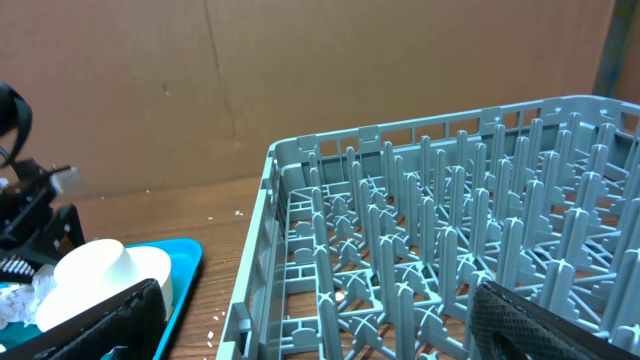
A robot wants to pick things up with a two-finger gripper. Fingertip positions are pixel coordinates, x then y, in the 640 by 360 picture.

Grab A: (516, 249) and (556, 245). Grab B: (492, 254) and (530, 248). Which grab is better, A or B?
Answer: B

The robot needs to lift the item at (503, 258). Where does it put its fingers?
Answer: [[494, 235], [526, 269]]

